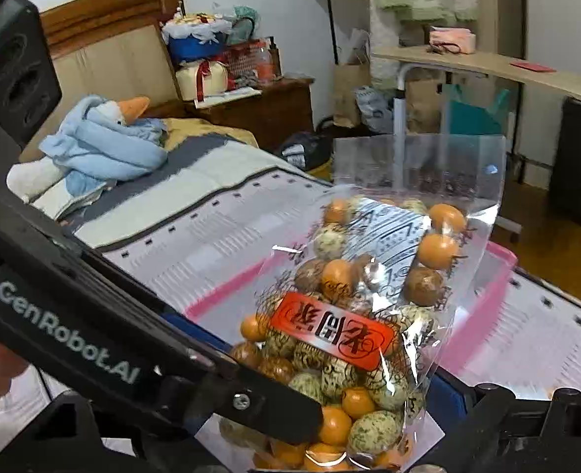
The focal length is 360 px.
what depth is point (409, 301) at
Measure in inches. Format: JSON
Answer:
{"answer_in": 5.3}
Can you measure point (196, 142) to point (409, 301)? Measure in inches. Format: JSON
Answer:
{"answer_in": 41.0}
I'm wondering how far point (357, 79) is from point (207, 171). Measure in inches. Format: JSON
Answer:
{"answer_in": 43.8}
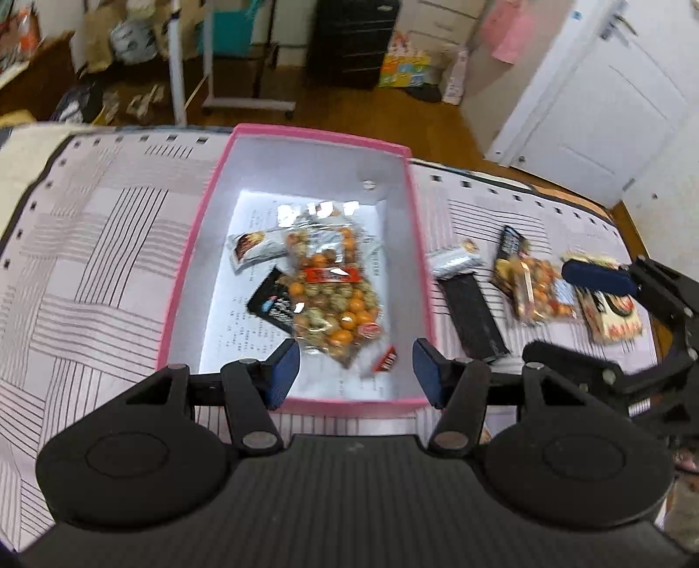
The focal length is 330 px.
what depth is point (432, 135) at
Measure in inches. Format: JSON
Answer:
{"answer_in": 54.7}
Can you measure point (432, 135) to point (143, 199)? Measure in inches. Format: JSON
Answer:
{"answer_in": 52.0}
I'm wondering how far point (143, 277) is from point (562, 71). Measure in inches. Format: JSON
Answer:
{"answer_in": 58.4}
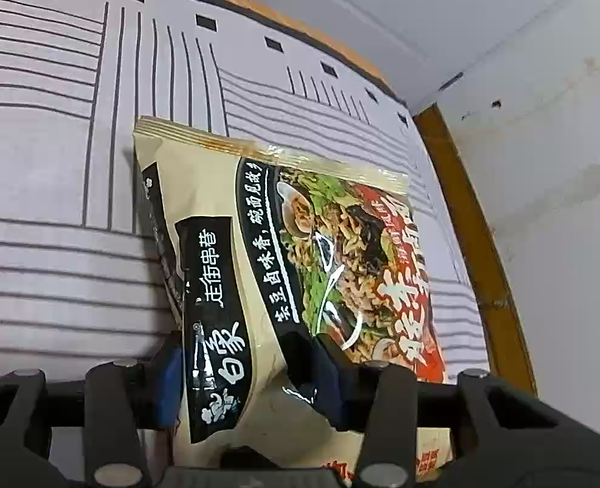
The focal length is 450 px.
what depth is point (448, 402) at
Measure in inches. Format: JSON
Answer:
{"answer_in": 3.8}
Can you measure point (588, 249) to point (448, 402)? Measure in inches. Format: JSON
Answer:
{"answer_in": 54.6}
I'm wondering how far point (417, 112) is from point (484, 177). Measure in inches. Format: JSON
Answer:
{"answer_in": 15.5}
